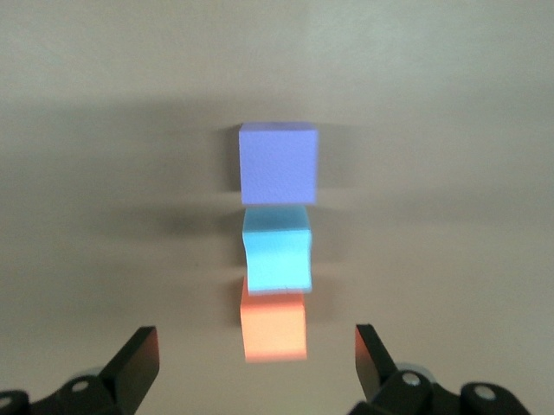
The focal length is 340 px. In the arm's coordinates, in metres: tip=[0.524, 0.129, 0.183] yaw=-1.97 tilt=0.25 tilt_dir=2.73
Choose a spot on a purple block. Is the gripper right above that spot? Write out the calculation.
Purple block: pixel (278, 162)
Going straight down, the gripper lands at: (264, 233)
Offset right in the image: about 0.012 m
Offset up in the image: about 0.056 m
Image right, in the arm's axes = (cos(yaw), sin(yaw)) = (cos(-1.97), sin(-1.97)) = (-0.389, -0.921)
Image up, in the arm's axes = (-sin(yaw), cos(yaw)) = (0.921, -0.389)
Move = offset right * image right + offset up * image up = 0.012 * (-0.389, -0.921) + 0.056 * (0.921, -0.389) = (0.047, -0.033) m
Target = tip + move = (0.524, 0.129) + (0.047, -0.033) = (0.571, 0.096) m
Length of the move = sqrt(0.047^2 + (-0.033)^2) = 0.057 m
Lined up (within 0.02 m)? 0.057 >= 0.02, so no
